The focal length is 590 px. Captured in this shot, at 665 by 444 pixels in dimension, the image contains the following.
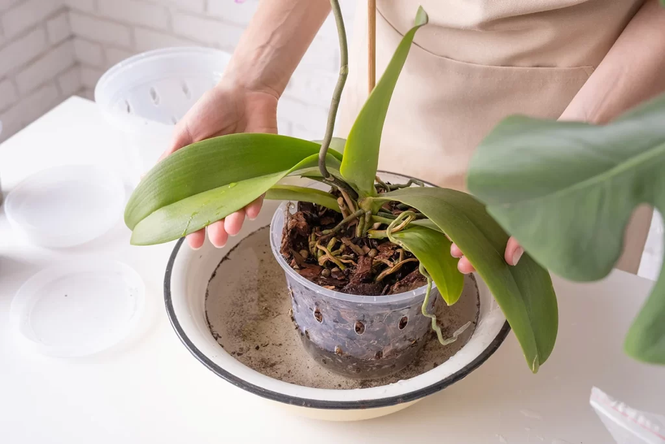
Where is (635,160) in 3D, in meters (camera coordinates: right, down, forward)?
(0.14, -0.03, 0.28)

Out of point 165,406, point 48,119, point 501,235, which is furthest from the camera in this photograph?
point 48,119

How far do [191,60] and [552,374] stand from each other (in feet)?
2.69

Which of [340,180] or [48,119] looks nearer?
[340,180]

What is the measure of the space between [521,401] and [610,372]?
0.11 metres

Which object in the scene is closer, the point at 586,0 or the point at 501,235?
the point at 501,235

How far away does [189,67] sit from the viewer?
1104 millimetres

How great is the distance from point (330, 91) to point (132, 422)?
120 cm

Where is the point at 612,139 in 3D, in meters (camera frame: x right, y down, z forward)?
(0.13, -0.04, 0.28)

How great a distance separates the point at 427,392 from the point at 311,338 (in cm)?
14

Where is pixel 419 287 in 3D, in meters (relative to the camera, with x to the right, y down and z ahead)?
(0.08, 0.06, 0.54)

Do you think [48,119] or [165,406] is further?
[48,119]

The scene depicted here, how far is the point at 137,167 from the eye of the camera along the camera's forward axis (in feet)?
3.11

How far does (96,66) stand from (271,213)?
4.93ft

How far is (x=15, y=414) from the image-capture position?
1.95ft

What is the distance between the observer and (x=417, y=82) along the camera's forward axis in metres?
0.80

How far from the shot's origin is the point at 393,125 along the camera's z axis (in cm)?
88

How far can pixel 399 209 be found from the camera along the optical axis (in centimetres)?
60

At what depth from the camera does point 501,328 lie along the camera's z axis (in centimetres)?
56

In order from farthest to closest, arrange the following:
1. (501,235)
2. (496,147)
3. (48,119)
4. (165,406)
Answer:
1. (48,119)
2. (165,406)
3. (501,235)
4. (496,147)

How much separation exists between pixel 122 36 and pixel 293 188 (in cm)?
156

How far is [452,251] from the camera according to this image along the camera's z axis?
479 millimetres

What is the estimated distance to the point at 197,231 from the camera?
50 centimetres
